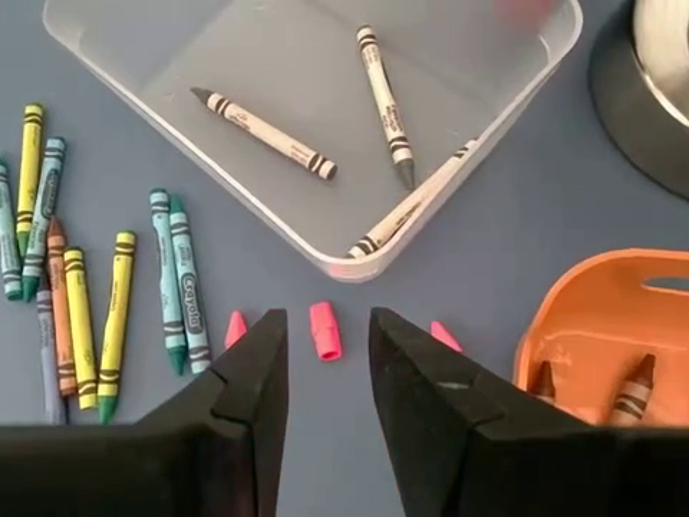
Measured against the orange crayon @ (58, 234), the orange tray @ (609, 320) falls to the right in the image.
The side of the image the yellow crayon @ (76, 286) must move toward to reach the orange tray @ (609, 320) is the right.
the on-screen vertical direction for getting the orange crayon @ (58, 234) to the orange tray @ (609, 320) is down
